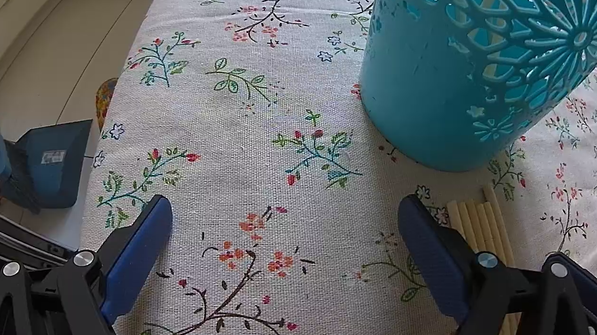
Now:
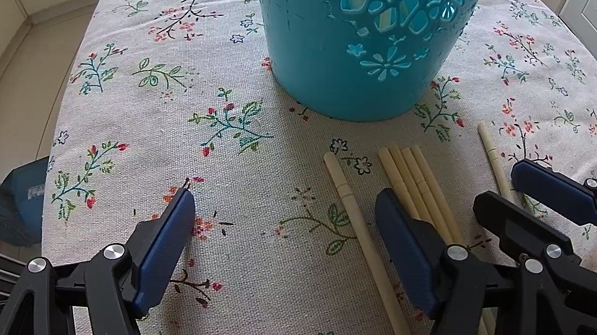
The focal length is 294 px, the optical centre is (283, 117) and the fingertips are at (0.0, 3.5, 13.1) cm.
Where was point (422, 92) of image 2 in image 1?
[498, 149]
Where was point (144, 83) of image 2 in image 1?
[221, 87]
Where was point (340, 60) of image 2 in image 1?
[454, 116]
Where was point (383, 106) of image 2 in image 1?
[469, 160]
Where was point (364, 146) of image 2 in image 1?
[444, 196]
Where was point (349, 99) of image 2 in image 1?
[443, 150]
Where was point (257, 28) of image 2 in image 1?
[345, 49]
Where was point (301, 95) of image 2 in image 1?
[394, 135]
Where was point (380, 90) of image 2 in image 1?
[474, 146]
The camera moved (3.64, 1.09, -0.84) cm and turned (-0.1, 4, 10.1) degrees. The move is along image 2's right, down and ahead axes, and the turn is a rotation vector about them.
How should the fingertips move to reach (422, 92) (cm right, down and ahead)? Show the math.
Match in image 1: (498, 149)
Lens distortion: too large to triangulate
Depth by eye ~ 14.2 cm
Right of the camera ~ 7.3 cm
Down from the camera ~ -1.3 cm
Offset = (right, down, depth) - fingertips = (7.3, -1.3, 14.2) - (0.0, 3.5, 13.1) = (7.3, -4.8, 1.1) cm
Would closing now pinch that exact spot? no
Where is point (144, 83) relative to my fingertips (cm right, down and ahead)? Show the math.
Match in image 1: (221, 87)
Lens distortion: too large to triangulate
Depth by eye ~ 16.1 cm
Right of the camera ~ -8.3 cm
Down from the camera ~ -2.0 cm
Offset = (right, down, depth) - fingertips = (-8.3, -2.0, 16.1) - (0.0, 3.5, 13.1) = (-8.3, -5.5, 3.0) cm
Would closing now pinch that exact spot? no
